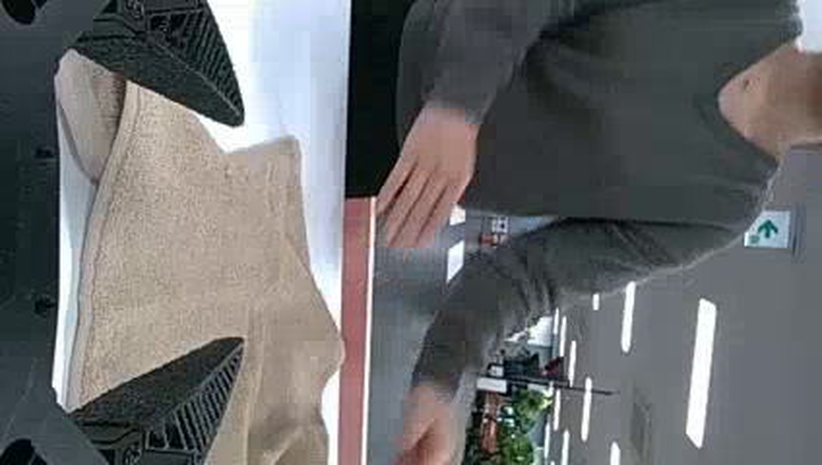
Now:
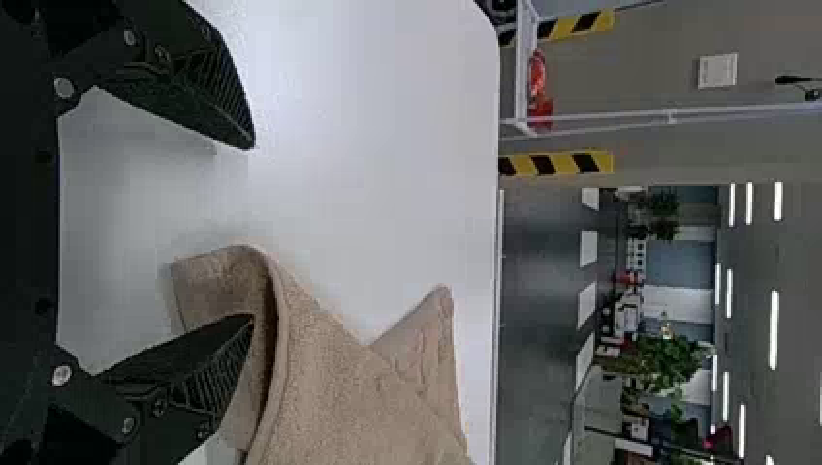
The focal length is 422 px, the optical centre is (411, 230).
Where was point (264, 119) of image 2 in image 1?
out of view
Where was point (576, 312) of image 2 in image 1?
[446, 268]
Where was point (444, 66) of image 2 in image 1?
out of view
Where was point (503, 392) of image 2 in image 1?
[376, 338]
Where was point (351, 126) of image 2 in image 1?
out of view
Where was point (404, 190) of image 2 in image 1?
[253, 35]
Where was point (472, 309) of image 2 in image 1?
[322, 173]
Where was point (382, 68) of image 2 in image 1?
out of view
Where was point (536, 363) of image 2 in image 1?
[407, 312]
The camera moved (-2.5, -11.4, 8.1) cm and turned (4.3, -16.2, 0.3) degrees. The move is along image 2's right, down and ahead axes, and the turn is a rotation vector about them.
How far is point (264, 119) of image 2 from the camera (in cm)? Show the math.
Same point in image 1: out of view, so can't triangulate
Estimated depth ~ 21.1 cm
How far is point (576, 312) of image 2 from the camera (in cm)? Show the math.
Same point in image 1: (446, 268)
Lens distortion: small
Corrected for the turn = (446, 268) rotated by (-4.3, 16.2, -0.3) degrees = (574, 304)
Disparity in y = 304 - 312 = -8 px, too small to triangulate
Estimated depth ~ 592.9 cm
